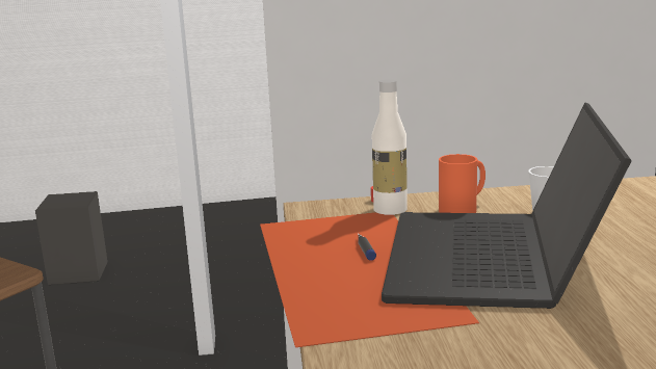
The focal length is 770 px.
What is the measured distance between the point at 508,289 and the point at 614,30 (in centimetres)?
86.1

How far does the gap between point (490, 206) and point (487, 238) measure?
0.646ft

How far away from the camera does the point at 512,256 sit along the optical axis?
3.688ft

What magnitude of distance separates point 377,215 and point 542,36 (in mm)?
585

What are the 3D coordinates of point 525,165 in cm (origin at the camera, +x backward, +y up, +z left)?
(-171.1, 4.2, -44.0)

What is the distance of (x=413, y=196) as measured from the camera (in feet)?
4.762

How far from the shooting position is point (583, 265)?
111.5 centimetres

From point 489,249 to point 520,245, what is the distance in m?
0.051

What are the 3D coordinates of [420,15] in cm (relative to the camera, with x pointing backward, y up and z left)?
(-159.3, 34.8, -19.1)

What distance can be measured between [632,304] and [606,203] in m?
0.156

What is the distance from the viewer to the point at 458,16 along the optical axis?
160.1 centimetres

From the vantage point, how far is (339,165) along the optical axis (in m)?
1.671

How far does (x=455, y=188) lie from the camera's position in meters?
1.319

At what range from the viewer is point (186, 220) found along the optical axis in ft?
8.067

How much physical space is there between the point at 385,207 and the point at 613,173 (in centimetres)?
49.3

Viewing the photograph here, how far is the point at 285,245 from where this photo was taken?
48.79 inches

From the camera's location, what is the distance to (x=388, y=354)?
0.899 m

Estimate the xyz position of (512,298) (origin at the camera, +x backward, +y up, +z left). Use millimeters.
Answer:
(-993, -148, -238)
